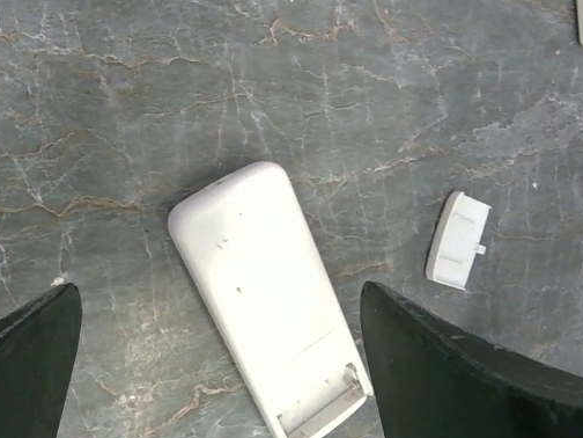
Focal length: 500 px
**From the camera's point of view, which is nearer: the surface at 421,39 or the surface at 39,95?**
The surface at 39,95.

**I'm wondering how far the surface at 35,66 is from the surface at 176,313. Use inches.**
Roughly 4.4in.

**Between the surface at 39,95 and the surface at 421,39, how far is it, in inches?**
Roughly 7.1in.

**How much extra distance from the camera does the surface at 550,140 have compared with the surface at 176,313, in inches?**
Roughly 4.2in.

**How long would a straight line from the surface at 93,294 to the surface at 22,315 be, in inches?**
Roughly 3.3in.

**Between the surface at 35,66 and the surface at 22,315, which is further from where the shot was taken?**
The surface at 35,66.

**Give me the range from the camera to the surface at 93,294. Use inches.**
Roughly 7.4in.

